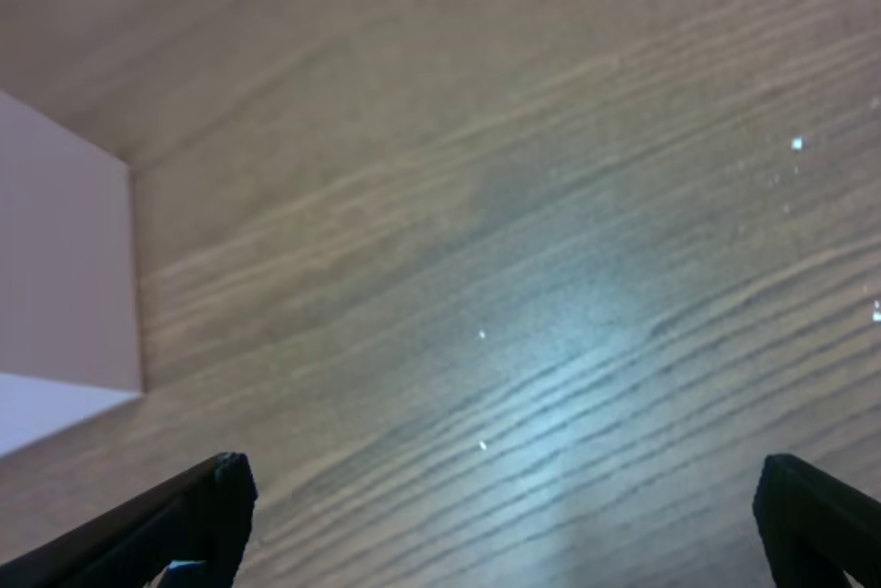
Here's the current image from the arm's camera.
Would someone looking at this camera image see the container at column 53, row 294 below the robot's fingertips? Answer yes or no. no
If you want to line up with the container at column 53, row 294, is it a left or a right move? left
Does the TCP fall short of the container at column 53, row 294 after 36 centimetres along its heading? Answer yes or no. no
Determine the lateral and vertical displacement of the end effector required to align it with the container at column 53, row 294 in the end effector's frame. left 24.9 centimetres, then down 5.2 centimetres
